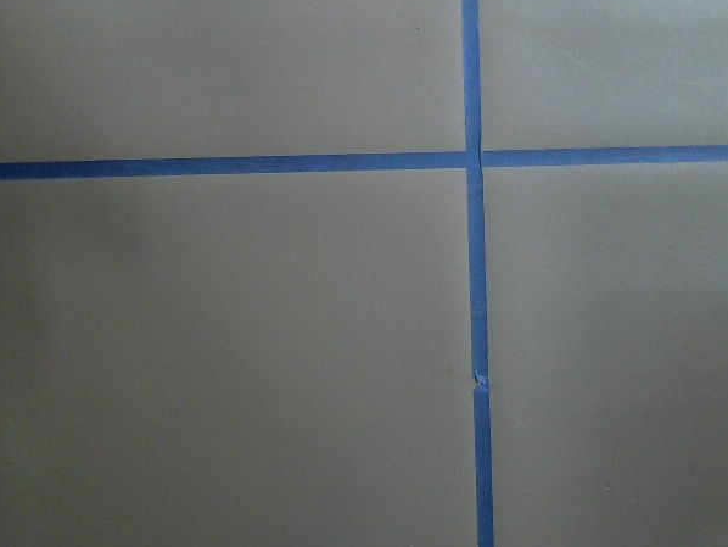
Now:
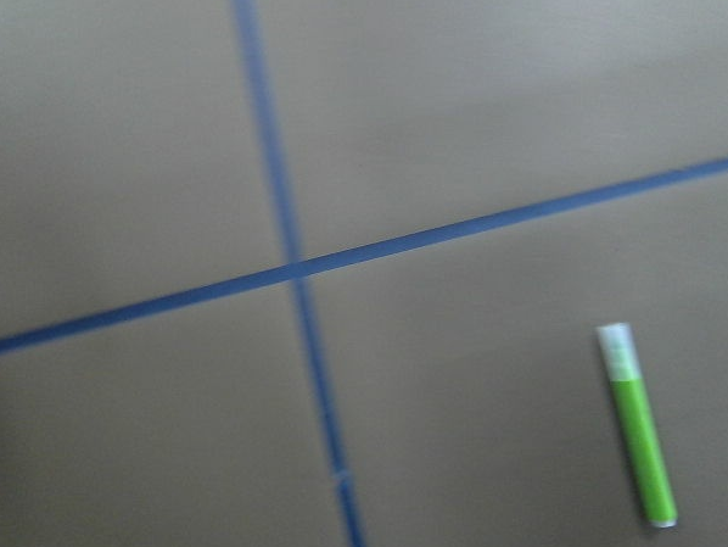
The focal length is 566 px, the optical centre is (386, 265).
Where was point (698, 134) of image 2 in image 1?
out of view
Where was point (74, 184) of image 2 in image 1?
[255, 17]
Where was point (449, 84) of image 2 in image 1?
out of view
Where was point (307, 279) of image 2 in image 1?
[481, 171]
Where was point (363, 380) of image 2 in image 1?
[517, 291]
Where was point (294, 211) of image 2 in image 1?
[481, 96]
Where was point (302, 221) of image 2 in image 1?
[488, 108]
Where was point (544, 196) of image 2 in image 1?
out of view
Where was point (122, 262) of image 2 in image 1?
[290, 111]
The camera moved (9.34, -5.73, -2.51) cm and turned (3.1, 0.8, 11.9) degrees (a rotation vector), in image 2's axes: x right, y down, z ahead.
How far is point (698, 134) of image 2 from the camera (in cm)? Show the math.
In image 1: out of view, so can't triangulate
Depth ≈ 39.0 cm
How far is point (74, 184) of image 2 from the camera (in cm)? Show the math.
In image 1: (255, 17)
Lens distortion: small
Without the rotation = (255, 17) rotated by (-3.1, -0.8, -11.9) degrees = (205, 84)
Shift in x = 205 − 74 = 131 px
Pixels from centre = 205 − 386 = -181 px
Depth = (focal length × move right − pixels from centre × move ahead) / shift = (566 × 9.34 − (-181) × (-2.51)) / 131 = (5286.44 − 454.31) / 131 = 4832.13 / 131 = 36.9 cm
